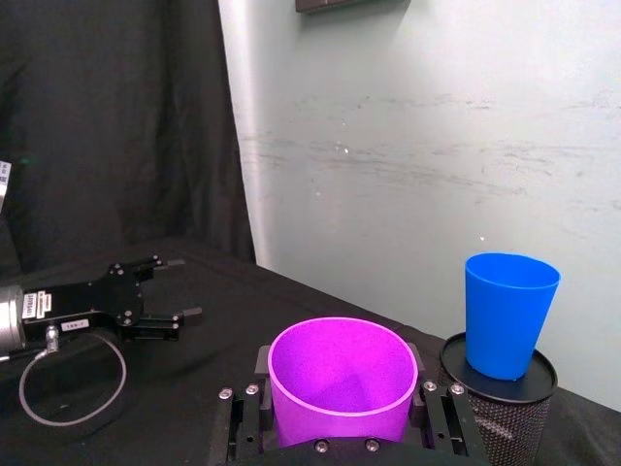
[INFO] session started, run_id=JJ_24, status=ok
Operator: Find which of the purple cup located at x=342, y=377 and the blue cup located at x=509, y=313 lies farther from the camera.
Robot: The blue cup.
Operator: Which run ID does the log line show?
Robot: The run ID in the log line is JJ_24.
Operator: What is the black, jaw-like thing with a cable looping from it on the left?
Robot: It is a robot gripper on the end of a robot arm.
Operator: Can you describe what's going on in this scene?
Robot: A gripper at the bottom of the view is holding a purple cup above a dark, cloth-covered surface. A blue cup stands on a black mesh container to the right, and another robot gripper reaches in from the left. Behind them are a dark curtain and a pale, scuffed wall.
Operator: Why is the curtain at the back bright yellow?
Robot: It isn't yellow; it's black.
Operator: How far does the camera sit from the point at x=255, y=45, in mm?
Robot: Approximately 961 mm.
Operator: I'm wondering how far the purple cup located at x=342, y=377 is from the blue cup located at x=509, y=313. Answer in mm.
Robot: Approximately 152 mm.
